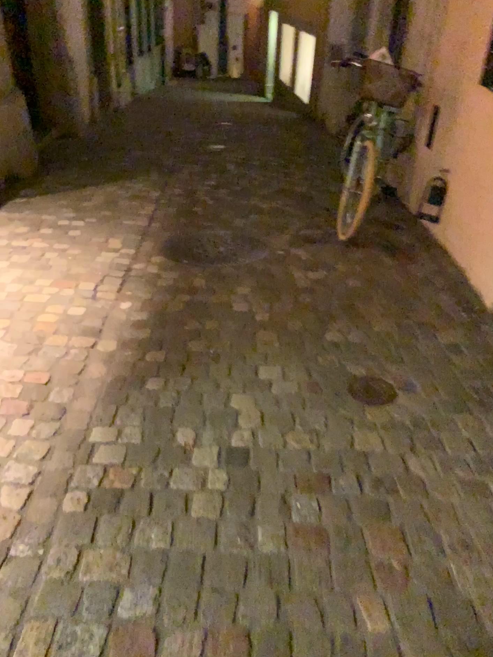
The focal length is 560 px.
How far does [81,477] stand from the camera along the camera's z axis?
5.58 ft

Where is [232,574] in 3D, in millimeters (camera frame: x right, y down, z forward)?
(-35, 625, 1419)

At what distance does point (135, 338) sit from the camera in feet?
8.11

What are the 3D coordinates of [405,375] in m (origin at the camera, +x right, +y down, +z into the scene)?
(0.65, 0.19, 2.27)

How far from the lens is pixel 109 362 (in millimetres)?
2286

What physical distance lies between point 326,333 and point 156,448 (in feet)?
3.47

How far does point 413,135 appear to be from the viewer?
4.19 m

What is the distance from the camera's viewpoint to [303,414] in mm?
2023

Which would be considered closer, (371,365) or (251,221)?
(371,365)

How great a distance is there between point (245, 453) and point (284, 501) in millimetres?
232

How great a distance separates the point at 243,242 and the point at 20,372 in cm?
189

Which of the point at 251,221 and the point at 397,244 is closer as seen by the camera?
the point at 397,244

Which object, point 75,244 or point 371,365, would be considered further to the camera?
point 75,244

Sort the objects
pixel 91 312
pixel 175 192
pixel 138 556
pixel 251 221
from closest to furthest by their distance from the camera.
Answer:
pixel 138 556
pixel 91 312
pixel 251 221
pixel 175 192

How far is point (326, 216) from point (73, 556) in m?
3.33

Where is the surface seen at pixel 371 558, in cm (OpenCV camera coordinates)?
(33, 61, 148)

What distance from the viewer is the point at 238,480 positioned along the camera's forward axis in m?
1.72

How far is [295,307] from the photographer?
9.17 ft

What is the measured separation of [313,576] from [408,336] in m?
1.40

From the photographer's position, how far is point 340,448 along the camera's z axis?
73.5 inches

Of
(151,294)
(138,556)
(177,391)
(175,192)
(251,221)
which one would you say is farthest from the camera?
(175,192)

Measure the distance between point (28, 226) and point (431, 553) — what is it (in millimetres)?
3196

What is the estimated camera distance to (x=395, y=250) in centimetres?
360
